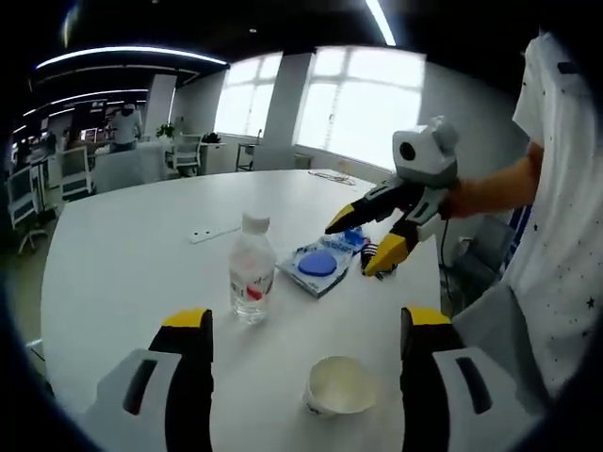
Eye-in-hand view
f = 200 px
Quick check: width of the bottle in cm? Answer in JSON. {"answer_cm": 5.7}
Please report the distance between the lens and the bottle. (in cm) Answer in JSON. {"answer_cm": 22.7}
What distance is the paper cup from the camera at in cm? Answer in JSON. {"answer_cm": 15.5}
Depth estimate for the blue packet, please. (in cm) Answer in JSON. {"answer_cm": 43.3}
